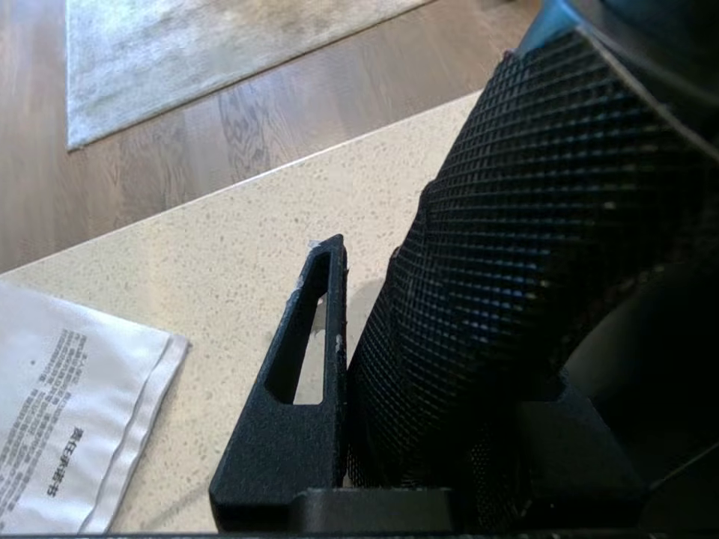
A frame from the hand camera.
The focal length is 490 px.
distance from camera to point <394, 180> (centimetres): 37
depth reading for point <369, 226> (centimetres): 36
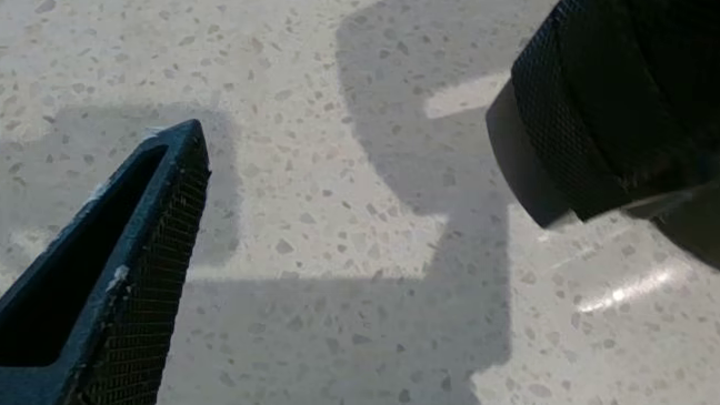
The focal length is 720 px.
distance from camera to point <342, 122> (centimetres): 22
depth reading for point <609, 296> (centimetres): 21
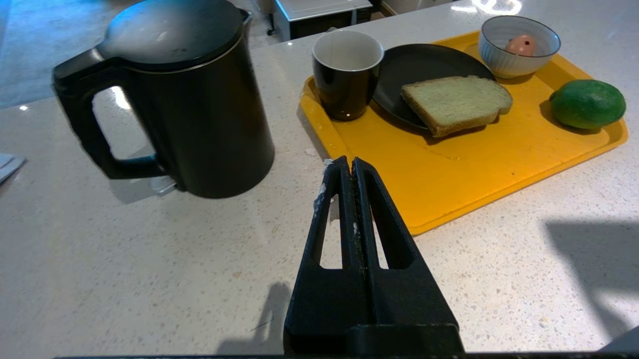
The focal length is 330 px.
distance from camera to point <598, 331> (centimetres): 31
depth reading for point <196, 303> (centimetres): 32
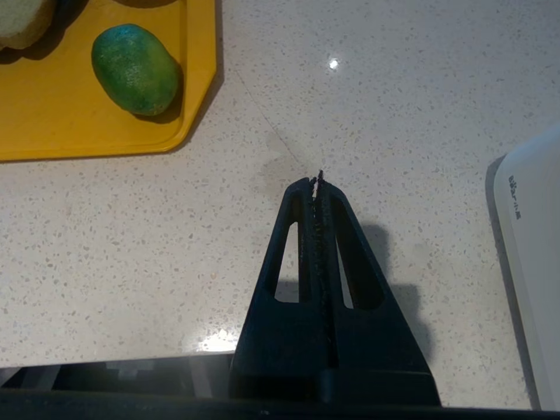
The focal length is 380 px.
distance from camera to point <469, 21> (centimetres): 37
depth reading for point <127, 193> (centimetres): 32
